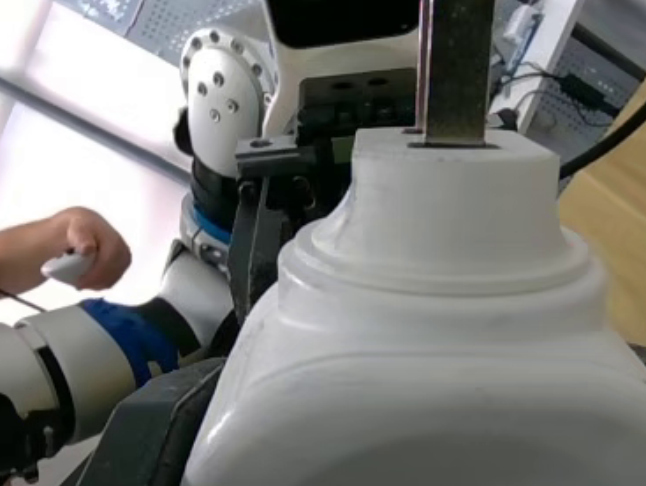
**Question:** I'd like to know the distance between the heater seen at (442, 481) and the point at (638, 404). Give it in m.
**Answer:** 0.020

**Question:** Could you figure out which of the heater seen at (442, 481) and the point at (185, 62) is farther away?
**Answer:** point at (185, 62)

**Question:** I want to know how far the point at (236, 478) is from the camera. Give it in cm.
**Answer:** 6.3

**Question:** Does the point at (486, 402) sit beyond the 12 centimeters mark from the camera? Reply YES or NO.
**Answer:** NO

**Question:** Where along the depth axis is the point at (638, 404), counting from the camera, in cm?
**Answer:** 6.1

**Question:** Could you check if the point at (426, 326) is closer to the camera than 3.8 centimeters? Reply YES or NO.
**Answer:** NO

